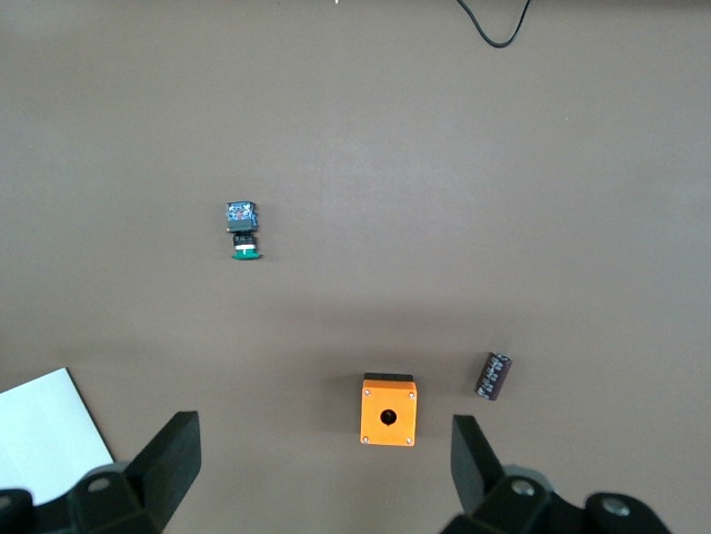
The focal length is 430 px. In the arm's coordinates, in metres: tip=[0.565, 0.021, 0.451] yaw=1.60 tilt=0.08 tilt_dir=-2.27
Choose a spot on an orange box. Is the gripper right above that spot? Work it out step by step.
Orange box: at (389, 408)
Going straight down, the gripper lands at: (367, 290)
Gap right in the picture ≈ 0.030 m
Gap up in the picture ≈ -0.152 m
Picture right, in the arm's axes = (cos(yaw), sin(yaw)) = (cos(1.60), sin(1.60)) = (-0.029, 1.000)
Picture up, in the arm's axes = (-sin(yaw), cos(yaw)) = (-1.000, -0.029)
Move = gap right * picture right + gap up * picture up = 0.030 * (-0.029, 1.000) + (-0.152) * (-1.000, -0.029) = (0.151, 0.034) m
Goal = tip + move = (0.565, 0.021) + (0.151, 0.034) = (0.716, 0.055) m
Distance to move = sqrt(0.151^2 + 0.034^2) = 0.155 m
Lined up (within 0.02 m)? 0.155 >= 0.02, so no
